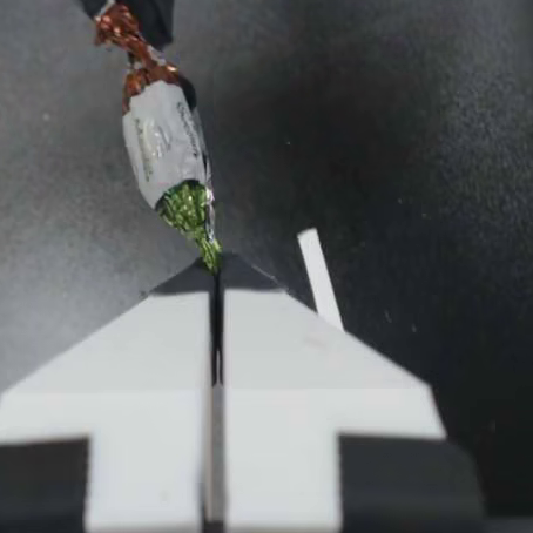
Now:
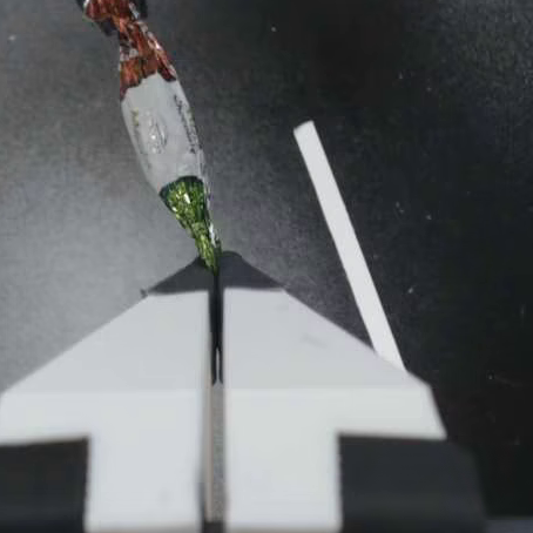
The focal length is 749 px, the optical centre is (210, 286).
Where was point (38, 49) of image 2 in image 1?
[68, 131]
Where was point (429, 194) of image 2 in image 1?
[416, 308]
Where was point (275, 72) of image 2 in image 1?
[286, 180]
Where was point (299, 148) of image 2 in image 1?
[302, 251]
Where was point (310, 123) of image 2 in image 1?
[313, 231]
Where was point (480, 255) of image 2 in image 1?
[458, 370]
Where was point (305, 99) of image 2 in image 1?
[311, 208]
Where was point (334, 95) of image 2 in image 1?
[338, 208]
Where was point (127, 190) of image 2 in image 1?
[135, 270]
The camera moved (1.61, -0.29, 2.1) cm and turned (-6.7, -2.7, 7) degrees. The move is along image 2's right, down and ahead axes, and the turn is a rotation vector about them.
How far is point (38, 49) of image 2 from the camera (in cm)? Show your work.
Match in image 1: (68, 131)
Lens distortion: small
Without the rotation = (68, 131) rotated by (6.7, 2.7, -7) degrees = (77, 56)
Shift in x = 77 - 38 = 39 px
Pixels from centre = 77 - 210 = -133 px
Depth = (focal length * move right - pixels from centre * move ahead) / shift = (749 * 1.61 - (-133) * 2.1) / 39 = (1205.89 - (-279.3)) / 39 = 1485.19 / 39 = 38.1 cm
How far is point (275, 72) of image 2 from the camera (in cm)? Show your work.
Match in image 1: (286, 180)
Lens distortion: small
Without the rotation = (286, 180) rotated by (6.7, 2.7, -7) degrees = (305, 77)
Shift in x = 305 - 275 = 30 px
Pixels from centre = 305 - 210 = 95 px
Depth = (focal length * move right - pixels from centre * move ahead) / shift = (749 * 1.61 - 95 * 2.1) / 30 = (1205.89 - 199.5) / 30 = 1006.39 / 30 = 33.5 cm
